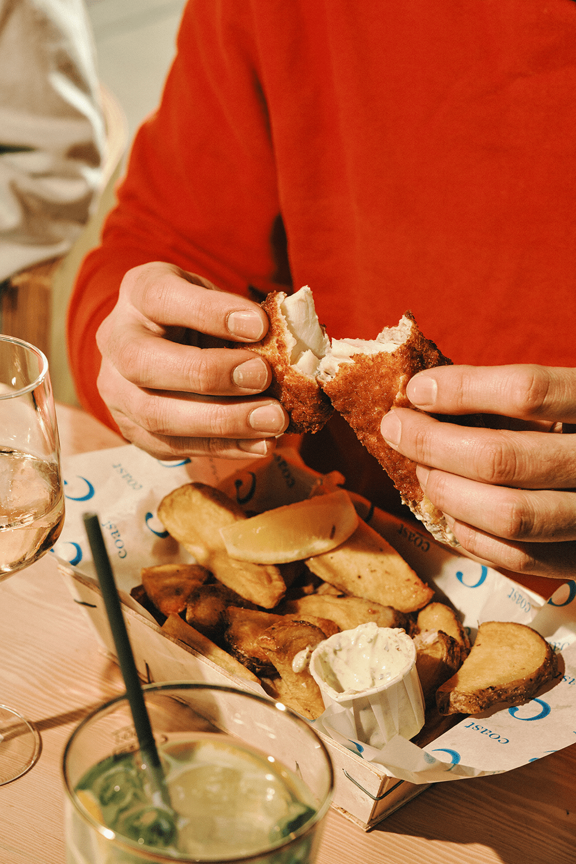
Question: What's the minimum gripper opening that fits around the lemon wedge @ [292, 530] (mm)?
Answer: 31 mm

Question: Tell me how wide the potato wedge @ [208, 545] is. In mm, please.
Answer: 36 mm

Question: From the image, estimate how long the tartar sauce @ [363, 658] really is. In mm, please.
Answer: 47 mm

